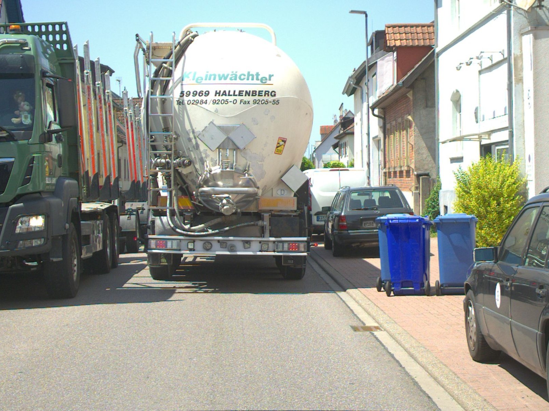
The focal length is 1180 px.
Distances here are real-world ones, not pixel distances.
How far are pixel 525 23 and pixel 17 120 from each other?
34.8ft

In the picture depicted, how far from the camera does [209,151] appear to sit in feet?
53.4

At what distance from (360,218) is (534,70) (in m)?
4.65

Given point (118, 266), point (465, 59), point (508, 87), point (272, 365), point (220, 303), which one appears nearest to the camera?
point (272, 365)

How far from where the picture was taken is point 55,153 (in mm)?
15178

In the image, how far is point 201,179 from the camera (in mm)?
16403

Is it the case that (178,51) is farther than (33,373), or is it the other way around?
(178,51)

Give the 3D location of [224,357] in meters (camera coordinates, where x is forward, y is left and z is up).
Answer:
(10.26, 0.43, -1.32)

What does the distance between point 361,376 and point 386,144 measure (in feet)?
134

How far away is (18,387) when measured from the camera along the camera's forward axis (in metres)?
8.74

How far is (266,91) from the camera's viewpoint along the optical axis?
1622cm

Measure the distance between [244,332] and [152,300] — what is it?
3433mm

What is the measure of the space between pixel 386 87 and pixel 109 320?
122ft

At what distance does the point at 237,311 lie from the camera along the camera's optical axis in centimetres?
1419

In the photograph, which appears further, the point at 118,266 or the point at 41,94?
the point at 118,266

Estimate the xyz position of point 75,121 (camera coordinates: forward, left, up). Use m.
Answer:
(15.41, 2.61, 1.10)

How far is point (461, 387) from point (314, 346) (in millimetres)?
2615

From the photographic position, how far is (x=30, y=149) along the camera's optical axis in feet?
49.7

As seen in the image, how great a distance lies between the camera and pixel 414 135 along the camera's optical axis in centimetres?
3974

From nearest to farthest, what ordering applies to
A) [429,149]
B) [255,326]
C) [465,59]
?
[255,326] → [465,59] → [429,149]

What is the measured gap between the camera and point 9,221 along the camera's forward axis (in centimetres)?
1527

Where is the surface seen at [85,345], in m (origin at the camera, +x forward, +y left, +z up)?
(11.01, 1.77, -1.31)

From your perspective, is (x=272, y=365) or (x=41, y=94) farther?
(x=41, y=94)
